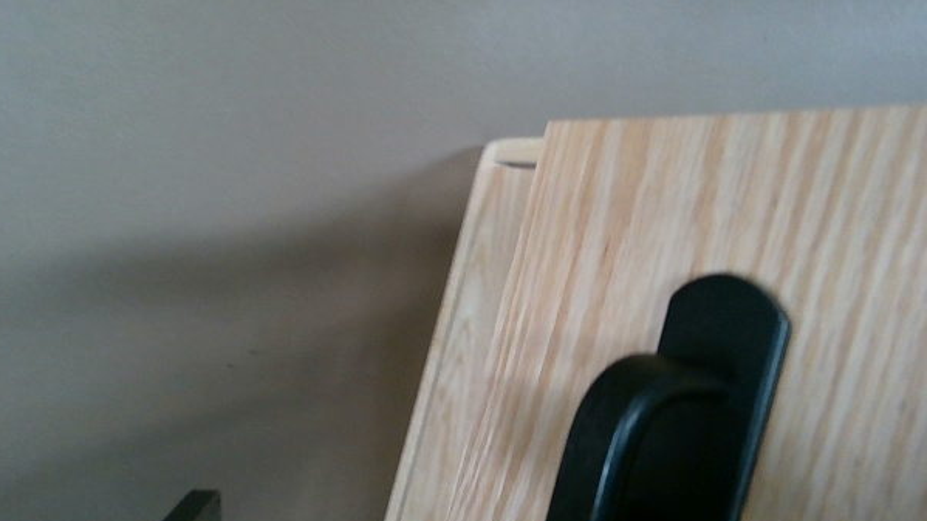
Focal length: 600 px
**Question:** What is the distance between the camera and the handle seen at <602, 506> in m? Answer in JSON.
**Answer:** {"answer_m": 0.123}

**Question:** How far should you strafe to line up with the handle seen at <602, 506> in m? Answer in JSON. Count right as positive.
**Answer:** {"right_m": 0.046}

